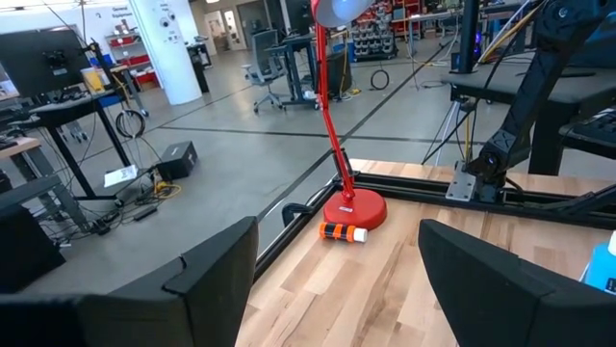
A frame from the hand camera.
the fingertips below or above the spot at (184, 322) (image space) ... above
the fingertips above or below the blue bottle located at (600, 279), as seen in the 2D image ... above
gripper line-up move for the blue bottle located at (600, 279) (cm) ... right: 31.8; down: 17.4
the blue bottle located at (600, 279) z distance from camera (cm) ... 35.1
